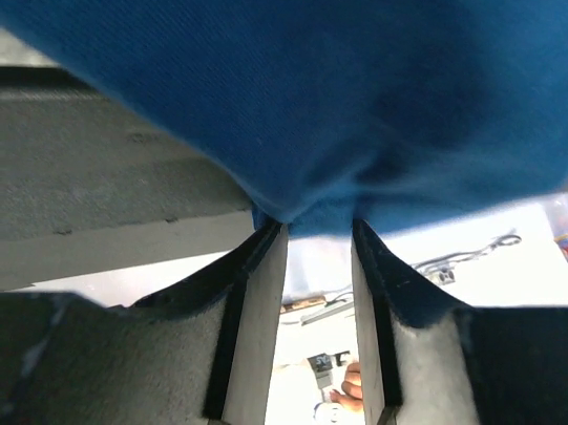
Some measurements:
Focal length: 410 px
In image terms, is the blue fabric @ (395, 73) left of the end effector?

No.

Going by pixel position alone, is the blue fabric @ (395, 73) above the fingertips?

Yes.

